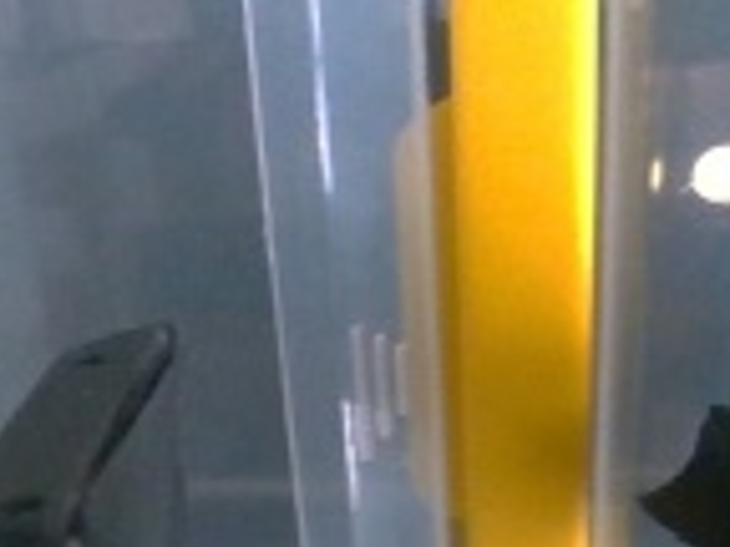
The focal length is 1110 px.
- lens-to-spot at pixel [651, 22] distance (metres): 0.100
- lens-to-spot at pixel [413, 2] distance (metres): 0.089
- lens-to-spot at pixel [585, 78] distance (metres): 0.092
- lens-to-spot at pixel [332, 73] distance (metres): 0.088
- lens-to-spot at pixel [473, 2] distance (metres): 0.089
